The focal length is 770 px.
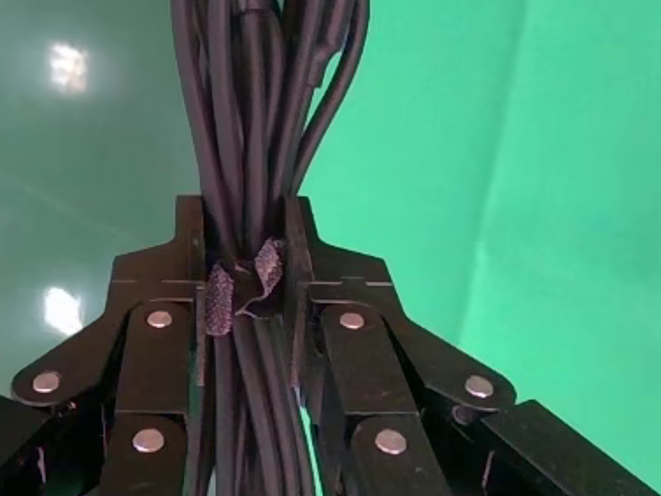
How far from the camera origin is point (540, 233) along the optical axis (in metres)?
0.354

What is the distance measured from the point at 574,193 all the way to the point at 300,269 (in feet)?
0.750

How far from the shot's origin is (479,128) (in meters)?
0.353

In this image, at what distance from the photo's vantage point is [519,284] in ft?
1.199

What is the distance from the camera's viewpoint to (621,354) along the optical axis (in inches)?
13.82

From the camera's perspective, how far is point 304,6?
0.149 m

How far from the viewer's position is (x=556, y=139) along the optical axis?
33.7cm

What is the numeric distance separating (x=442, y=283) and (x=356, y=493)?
0.298 metres

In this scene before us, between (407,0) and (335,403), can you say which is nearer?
(335,403)

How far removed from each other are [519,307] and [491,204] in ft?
0.162

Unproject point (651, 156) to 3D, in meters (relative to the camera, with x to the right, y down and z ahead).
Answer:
(0.123, -0.036, 0.320)

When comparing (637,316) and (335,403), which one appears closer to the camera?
(335,403)

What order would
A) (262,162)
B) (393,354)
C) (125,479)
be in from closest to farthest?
(125,479) < (393,354) < (262,162)

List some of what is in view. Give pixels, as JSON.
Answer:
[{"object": "data cable", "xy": [260, 62]}]

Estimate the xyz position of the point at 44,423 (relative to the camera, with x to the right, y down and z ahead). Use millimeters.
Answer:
(-38, 23, 97)

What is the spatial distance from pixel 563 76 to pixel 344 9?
0.654 feet

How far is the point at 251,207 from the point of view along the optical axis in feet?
0.510

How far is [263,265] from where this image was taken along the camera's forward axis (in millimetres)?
156
